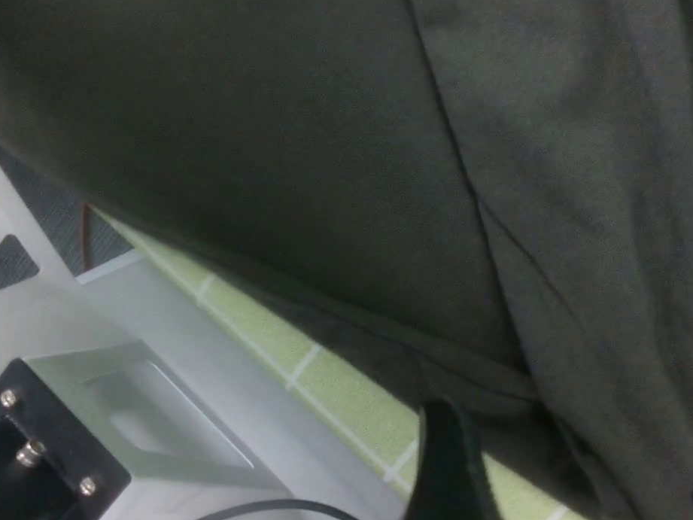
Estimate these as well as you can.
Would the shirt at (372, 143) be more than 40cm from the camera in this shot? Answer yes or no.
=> no
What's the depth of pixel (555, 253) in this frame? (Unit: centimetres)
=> Depth: 22.3cm.
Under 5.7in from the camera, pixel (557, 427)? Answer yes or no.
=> no
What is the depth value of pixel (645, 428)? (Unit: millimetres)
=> The camera is 215mm from pixel (645, 428).
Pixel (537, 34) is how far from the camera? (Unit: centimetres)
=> I'd say 22.4cm.
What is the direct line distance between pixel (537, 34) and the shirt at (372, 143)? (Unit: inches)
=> They're about 2.5in apart.
